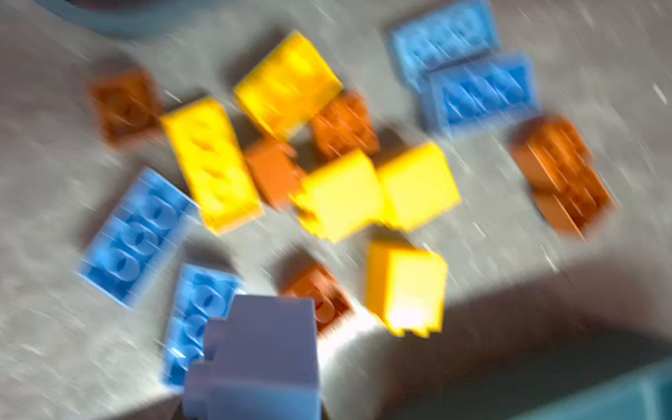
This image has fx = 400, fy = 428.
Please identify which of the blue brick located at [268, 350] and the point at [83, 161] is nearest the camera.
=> blue brick located at [268, 350]
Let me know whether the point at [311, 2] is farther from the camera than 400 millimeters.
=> nope
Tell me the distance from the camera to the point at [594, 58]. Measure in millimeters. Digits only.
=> 319
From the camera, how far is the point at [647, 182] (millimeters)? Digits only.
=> 346
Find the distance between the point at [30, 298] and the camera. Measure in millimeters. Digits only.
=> 196
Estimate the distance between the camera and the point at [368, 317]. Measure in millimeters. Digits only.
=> 275
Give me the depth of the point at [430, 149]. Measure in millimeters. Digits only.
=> 244
